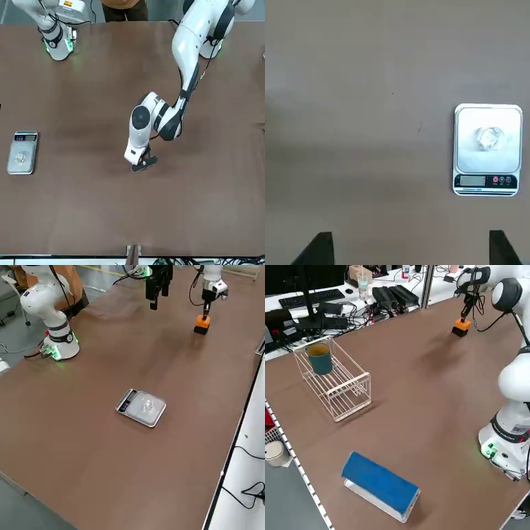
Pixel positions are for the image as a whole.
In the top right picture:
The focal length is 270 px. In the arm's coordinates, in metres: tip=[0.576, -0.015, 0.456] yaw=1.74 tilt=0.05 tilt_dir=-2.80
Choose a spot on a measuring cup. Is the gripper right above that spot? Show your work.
Measuring cup: at (489, 138)
Where the gripper would land: (427, 151)
Error right in the picture ≈ 0.134 m
Error up in the picture ≈ 0.030 m
Picture right, in the arm's axes = (cos(yaw), sin(yaw)) = (cos(1.74), sin(1.74)) = (-0.168, 0.986)
Picture up, in the arm's axes = (-sin(yaw), cos(yaw)) = (-0.986, -0.168)
Move = error right × picture right + error up × picture up = 0.134 × (-0.168, 0.986) + 0.030 × (-0.986, -0.168) = (-0.052, 0.127) m
Target = tip + move = (0.576, -0.015) + (-0.052, 0.127) = (0.524, 0.112) m
Length of the move = √((-0.052)² + 0.127²) = 0.137 m
Lined up (within 0.02 m)? 0.137 ≥ 0.02, so no
